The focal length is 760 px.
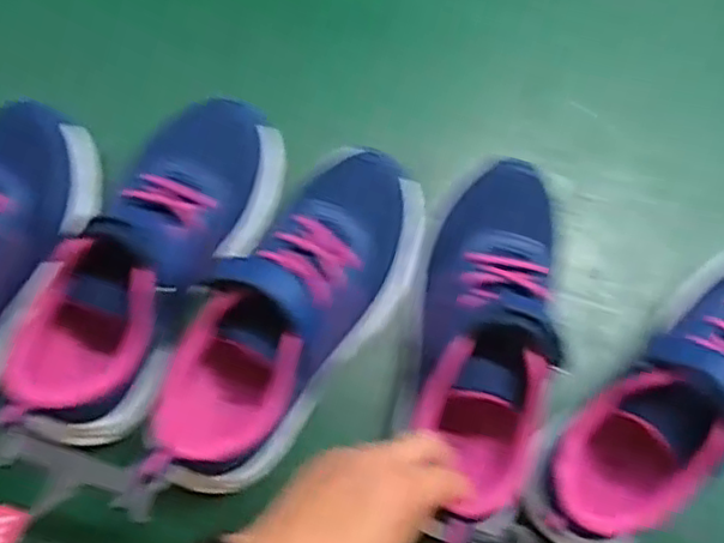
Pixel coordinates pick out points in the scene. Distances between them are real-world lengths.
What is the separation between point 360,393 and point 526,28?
0.399 metres

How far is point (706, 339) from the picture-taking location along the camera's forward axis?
42.5cm

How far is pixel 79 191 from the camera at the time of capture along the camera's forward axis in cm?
51.7

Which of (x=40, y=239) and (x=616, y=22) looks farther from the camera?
(x=616, y=22)

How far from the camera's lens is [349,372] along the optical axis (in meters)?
0.500

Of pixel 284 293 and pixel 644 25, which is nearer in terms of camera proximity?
pixel 284 293

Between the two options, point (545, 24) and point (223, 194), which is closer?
point (223, 194)

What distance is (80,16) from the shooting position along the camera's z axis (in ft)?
2.604

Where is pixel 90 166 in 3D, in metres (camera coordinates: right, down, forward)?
(-0.186, -0.072, 0.524)

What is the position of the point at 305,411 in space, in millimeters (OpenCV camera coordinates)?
(-37, 90, 486)

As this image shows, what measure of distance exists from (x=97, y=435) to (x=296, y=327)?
14.8 cm

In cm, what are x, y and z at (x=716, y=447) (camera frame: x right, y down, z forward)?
(19.0, 9.5, 40.4)

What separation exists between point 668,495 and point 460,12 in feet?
1.591

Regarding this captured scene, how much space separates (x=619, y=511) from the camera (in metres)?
0.422

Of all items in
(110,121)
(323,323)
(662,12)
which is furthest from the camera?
(110,121)

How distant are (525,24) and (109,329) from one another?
0.474 meters

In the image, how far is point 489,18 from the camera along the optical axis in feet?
2.354

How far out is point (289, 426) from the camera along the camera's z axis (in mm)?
481

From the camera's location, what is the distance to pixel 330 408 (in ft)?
1.632

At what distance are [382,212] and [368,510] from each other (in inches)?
8.13

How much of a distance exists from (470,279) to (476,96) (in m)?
0.348

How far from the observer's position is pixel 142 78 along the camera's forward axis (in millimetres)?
840

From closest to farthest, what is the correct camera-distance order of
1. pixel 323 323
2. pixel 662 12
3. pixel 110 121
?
1. pixel 323 323
2. pixel 662 12
3. pixel 110 121
